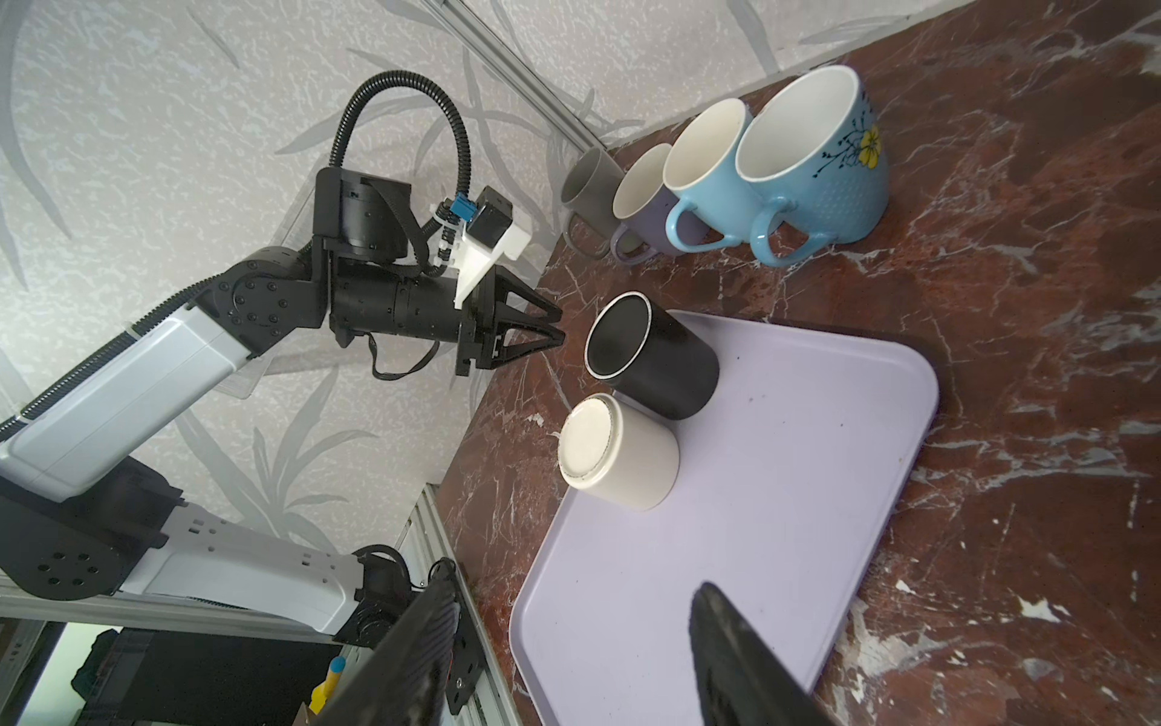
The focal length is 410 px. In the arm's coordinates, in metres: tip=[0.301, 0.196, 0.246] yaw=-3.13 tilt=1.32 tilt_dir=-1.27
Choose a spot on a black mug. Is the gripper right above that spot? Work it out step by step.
Black mug: at (647, 354)
Where the gripper would land: (901, 677)
Gap right in the picture: about -0.057 m
Gap up in the picture: about 0.199 m
Picture right, in the arm's axes = (cos(yaw), sin(yaw)) = (cos(-3.13), sin(-3.13)) = (-1.000, -0.012)
Picture up, in the arm's axes = (-sin(yaw), cos(yaw)) = (0.012, -1.000)
Move = gap right * picture right + gap up * picture up = -0.057 * (-1.000, -0.012) + 0.199 * (0.012, -1.000) = (0.059, -0.198) m
Goal = tip + move = (0.301, 0.196) + (0.059, -0.198) = (0.360, -0.002) m
Length of the move = sqrt(0.059^2 + (-0.198)^2) = 0.207 m
Lined up (within 0.02 m)? 0.207 >= 0.02, so no
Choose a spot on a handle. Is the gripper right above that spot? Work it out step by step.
Handle: at (683, 205)
Where the gripper would land: (901, 677)
Gap right in the picture: about 0.013 m (as if seen from straight overhead; perspective puts the point's pixel left of the landing spot)
Gap up in the picture: about 0.319 m
Picture right, in the arm's axes = (cos(yaw), sin(yaw)) = (cos(-3.13), sin(-3.13)) = (-1.000, -0.012)
Picture up, in the arm's axes = (-sin(yaw), cos(yaw)) = (0.012, -1.000)
Move = gap right * picture right + gap up * picture up = 0.013 * (-1.000, -0.012) + 0.319 * (0.012, -1.000) = (-0.009, -0.319) m
Goal = tip + move = (0.301, 0.196) + (-0.009, -0.319) = (0.292, -0.123) m
Length of the move = sqrt((-0.009)^2 + (-0.319)^2) = 0.319 m
Lined up (within 0.02 m)? 0.319 >= 0.02, so no
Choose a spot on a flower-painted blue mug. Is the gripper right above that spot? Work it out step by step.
Flower-painted blue mug: at (812, 160)
Where the gripper would land: (901, 677)
Gap right in the picture: about 0.100 m (as if seen from straight overhead; perspective puts the point's pixel left of the landing spot)
Gap up in the picture: about 0.240 m
Picture right, in the arm's axes = (cos(yaw), sin(yaw)) = (cos(-3.13), sin(-3.13)) = (-1.000, -0.012)
Picture up, in the arm's axes = (-sin(yaw), cos(yaw)) = (0.012, -1.000)
Move = gap right * picture right + gap up * picture up = 0.100 * (-1.000, -0.012) + 0.240 * (0.012, -1.000) = (-0.097, -0.241) m
Goal = tip + move = (0.301, 0.196) + (-0.097, -0.241) = (0.204, -0.045) m
Length of the move = sqrt((-0.097)^2 + (-0.241)^2) = 0.260 m
Lined up (within 0.02 m)? 0.260 >= 0.02, so no
